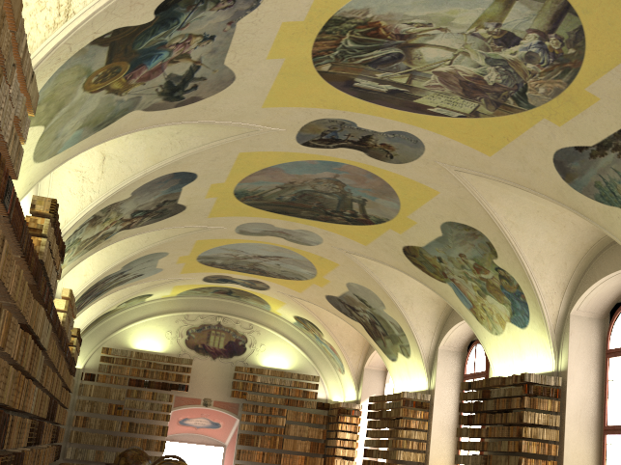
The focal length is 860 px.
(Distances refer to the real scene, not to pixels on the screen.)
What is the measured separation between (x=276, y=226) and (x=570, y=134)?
1088 centimetres

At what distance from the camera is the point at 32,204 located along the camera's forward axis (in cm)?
1261

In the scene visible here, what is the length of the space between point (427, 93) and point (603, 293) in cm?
708

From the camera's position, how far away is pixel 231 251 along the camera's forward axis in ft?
86.5

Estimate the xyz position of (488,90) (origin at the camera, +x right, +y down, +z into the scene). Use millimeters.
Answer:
(2782, -2231, 13271)

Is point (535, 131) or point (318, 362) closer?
point (535, 131)

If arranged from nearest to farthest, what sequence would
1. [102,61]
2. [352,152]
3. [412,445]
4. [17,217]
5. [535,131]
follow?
[17,217] < [102,61] < [535,131] < [352,152] < [412,445]

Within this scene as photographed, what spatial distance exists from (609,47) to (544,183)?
14.3 ft

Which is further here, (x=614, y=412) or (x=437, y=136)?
(x=614, y=412)

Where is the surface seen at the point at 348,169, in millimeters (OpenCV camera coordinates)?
(794, -1323, 17918)

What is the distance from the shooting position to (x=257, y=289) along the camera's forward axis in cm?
3203

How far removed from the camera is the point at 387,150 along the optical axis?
16.5m

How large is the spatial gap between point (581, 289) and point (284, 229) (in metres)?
8.42

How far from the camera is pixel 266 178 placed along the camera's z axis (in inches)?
744

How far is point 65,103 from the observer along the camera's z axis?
10745 mm

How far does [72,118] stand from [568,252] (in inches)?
429

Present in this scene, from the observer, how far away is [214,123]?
14.8 m

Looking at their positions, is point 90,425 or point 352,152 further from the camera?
point 90,425

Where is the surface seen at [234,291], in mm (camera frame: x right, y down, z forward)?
(-2919, 2289, 33232)

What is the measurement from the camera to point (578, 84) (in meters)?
12.3

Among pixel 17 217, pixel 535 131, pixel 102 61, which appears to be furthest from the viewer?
pixel 535 131

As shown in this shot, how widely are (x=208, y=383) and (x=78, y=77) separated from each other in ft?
81.7

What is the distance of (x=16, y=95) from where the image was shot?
7.80 metres
